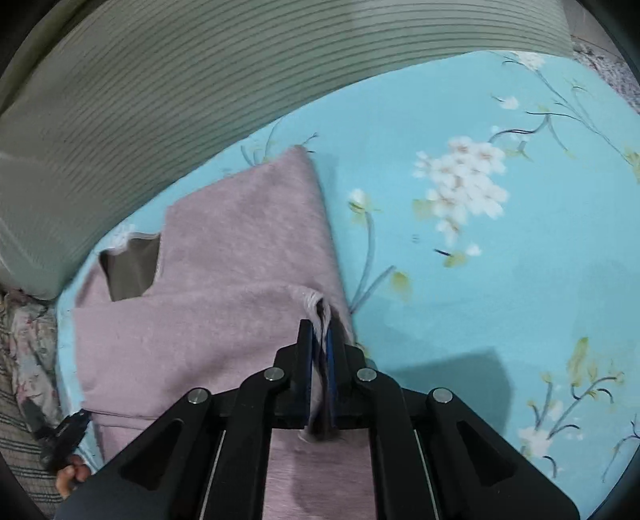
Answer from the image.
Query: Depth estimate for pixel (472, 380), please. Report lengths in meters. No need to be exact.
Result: Approx. 0.09 m.
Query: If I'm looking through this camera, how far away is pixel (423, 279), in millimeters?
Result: Approx. 116 mm.
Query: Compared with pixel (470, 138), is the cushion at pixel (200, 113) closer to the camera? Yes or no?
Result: No.
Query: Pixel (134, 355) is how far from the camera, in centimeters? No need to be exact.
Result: Approx. 17 cm.
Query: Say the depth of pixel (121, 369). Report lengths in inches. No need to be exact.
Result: Approx. 7 in.
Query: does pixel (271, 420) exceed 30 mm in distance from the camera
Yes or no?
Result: Yes.
